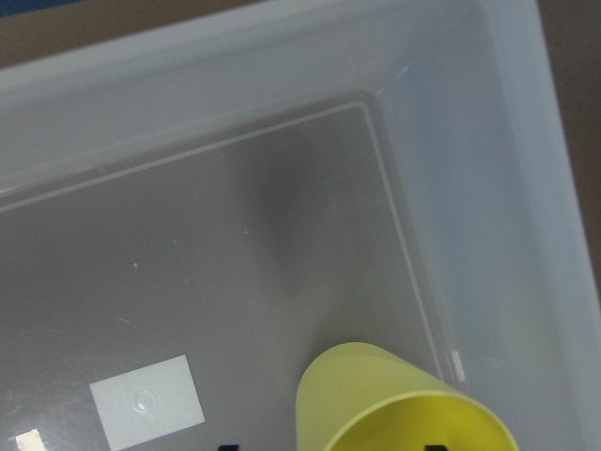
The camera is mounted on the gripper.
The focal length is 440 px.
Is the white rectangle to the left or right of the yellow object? Left
how far is it the white label at 146,401 to the frosted white box at 283,56
Give it in metres. 0.166 meters.
Tell me how far into the scene the frosted white box at 283,56 sits, measured from the camera. Give it in metres. 0.145 meters.
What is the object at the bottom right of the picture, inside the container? Cup
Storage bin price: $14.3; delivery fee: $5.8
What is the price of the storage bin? The storage bin costs $14.3.
What depth would a depth sensor at the camera report for the white label at 146,401, in metres? 0.207 meters.
Depth of point 467,339 from the viewer, in metres? 0.226 meters.
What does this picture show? It shows a translucent plastic bin seen from above, with a yellow cup lying on its side and a small white rectangle in it.
